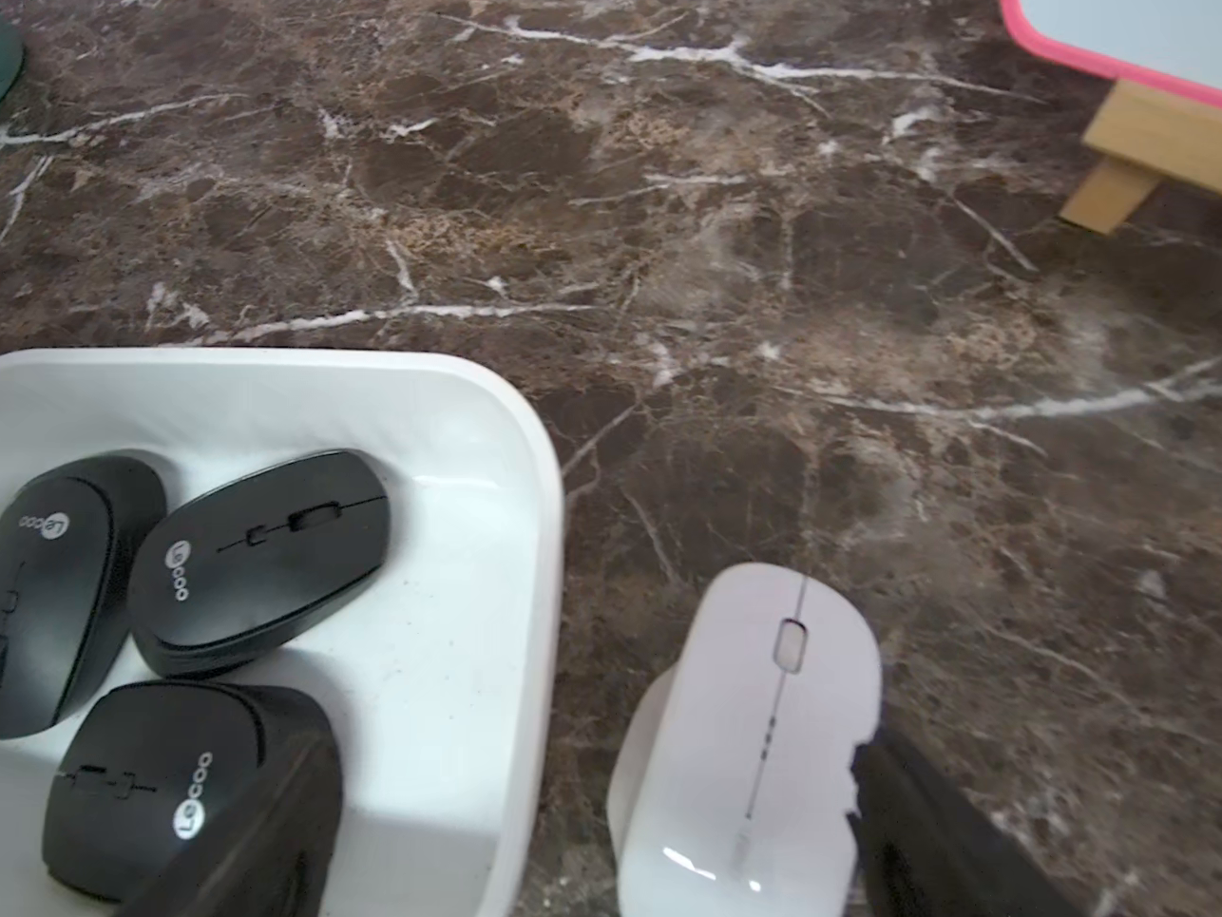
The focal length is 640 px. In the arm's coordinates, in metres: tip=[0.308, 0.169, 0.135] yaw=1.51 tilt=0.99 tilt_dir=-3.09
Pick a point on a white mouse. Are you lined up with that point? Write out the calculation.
White mouse: pixel (735, 793)
Going straight down, the gripper lands at: (644, 785)
Offset right in the image ≈ 0.024 m
Offset up in the image ≈ -0.003 m
Image right, in the arm's axes = (cos(yaw), sin(yaw)) = (cos(1.51), sin(1.51)) = (0.061, 0.998)
Image up, in the arm's axes = (-sin(yaw), cos(yaw)) = (-0.998, 0.061)
Move = offset right × image right + offset up × image up = 0.024 × (0.061, 0.998) + (-0.003) × (-0.998, 0.061) = (0.004, 0.024) m
Target = tip + move = (0.308, 0.169) + (0.004, 0.024) = (0.312, 0.193) m
Distance to move = √(0.004² + 0.024²) = 0.024 m
Lined up (within 0.02 m)? 0.024 ≥ 0.02, so no
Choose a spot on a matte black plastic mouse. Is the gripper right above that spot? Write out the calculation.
Matte black plastic mouse: pixel (170, 750)
Going straight down, the gripper lands at: (644, 785)
Offset right in the image ≈ -0.145 m
Offset up in the image ≈ 0.007 m
Image right, in the arm's axes = (cos(yaw), sin(yaw)) = (cos(1.51), sin(1.51)) = (0.061, 0.998)
Image up, in the arm's axes = (-sin(yaw), cos(yaw)) = (-0.998, 0.061)
Move = offset right × image right + offset up × image up = -0.145 × (0.061, 0.998) + 0.007 × (-0.998, 0.061) = (-0.016, -0.144) m
Target = tip + move = (0.308, 0.169) + (-0.016, -0.144) = (0.292, 0.025) m
Distance to move = √((-0.016)² + (-0.144)²) = 0.145 m
Lined up (within 0.02 m)? 0.145 ≥ 0.02, so no
